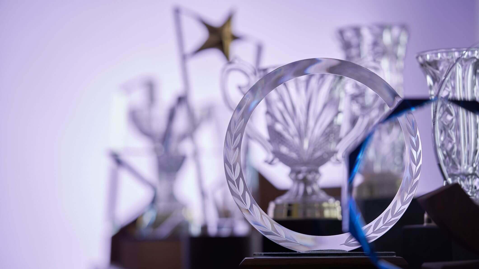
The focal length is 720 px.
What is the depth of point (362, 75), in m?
0.60
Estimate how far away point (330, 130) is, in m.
0.85
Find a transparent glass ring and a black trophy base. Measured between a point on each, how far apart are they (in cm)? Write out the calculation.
Transparent glass ring: at (244, 191), depth ≈ 61.0 cm
Black trophy base: at (317, 260), depth ≈ 58.5 cm
Difference in the image plane ≈ 7.9 cm
Depth difference = 61.0 − 58.5 = 2.5 cm
Straight-line distance = √(difference in the image plane² + depth difference²) = √(7.9² + 2.5²) = 8.3 cm
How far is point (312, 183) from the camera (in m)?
0.85
